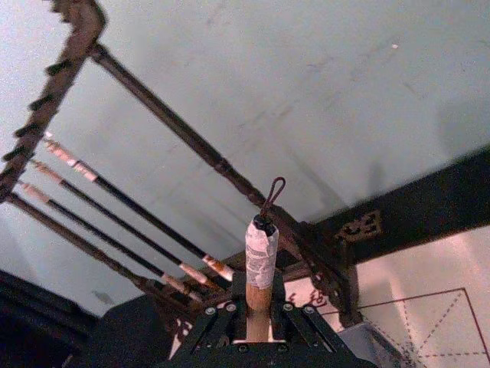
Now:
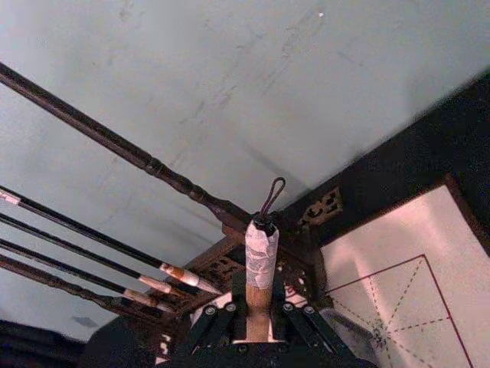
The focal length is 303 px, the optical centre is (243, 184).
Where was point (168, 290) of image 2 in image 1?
[203, 280]
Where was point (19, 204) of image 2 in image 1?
[94, 180]
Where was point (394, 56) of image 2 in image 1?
[459, 93]
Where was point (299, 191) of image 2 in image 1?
[337, 207]
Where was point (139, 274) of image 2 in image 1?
[181, 262]
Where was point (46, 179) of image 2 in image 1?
[102, 159]
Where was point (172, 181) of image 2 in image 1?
[236, 181]
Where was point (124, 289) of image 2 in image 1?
[162, 273]
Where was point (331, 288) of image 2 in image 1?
[363, 305]
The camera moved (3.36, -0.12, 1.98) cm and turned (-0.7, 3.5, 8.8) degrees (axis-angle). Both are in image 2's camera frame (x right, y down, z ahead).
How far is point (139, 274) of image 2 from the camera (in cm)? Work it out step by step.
Same point in image 1: (181, 262)
Lens distortion: small
Without the rotation = (181, 262) rotated by (0.7, -3.5, -8.8) degrees = (174, 269)
Parallax in x = 174 - 139 = 35 px
Pixels from centre = 174 - 243 = -69 px
Depth = (focal length * move right - pixels from centre * move ahead) / parallax = (303 * 3.36 - (-69) * 1.98) / 35 = (1018.08 - (-136.62)) / 35 = 1154.7 / 35 = 33.0 cm
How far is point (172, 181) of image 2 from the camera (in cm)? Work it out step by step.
Same point in image 1: (236, 181)
Lens distortion: small
Without the rotation = (236, 181) rotated by (0.7, -3.5, -8.8) degrees = (217, 180)
Parallax in x = 217 - 172 = 45 px
Pixels from centre = 217 - 243 = -26 px
Depth = (focal length * move right - pixels from centre * move ahead) / parallax = (303 * 3.36 - (-26) * 1.98) / 45 = (1018.08 - (-51.48)) / 45 = 1069.56 / 45 = 23.8 cm
